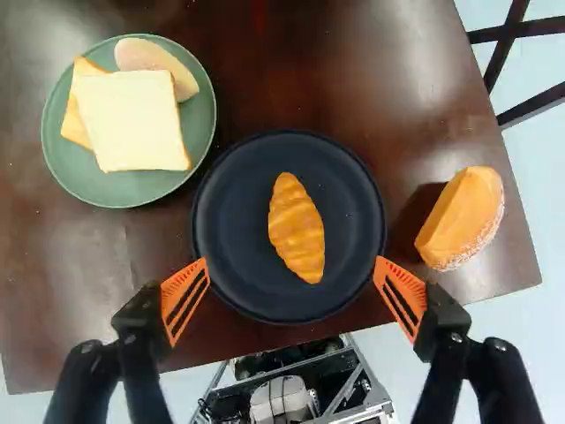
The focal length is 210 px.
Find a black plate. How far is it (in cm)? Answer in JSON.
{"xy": [238, 283], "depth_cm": 28.0}
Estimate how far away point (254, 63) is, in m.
0.312
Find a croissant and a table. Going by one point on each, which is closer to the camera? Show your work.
Croissant: at (297, 227), depth: about 24.6 cm
Table: at (387, 79), depth: about 30.8 cm
Depths: 24.6 < 30.8
Closer: croissant
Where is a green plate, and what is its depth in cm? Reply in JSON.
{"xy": [124, 193], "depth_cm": 29.3}
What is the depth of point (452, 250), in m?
0.236
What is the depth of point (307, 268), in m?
0.255
